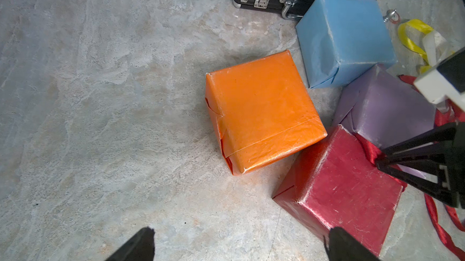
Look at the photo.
- the lilac box at (x=383, y=111) left-right relation to gripper: right
- the red box at (x=333, y=191) from gripper fingertips: 189 mm
- wrist-cam end effector alignment to the light blue box at (x=344, y=37): 174 mm right, 87 mm up
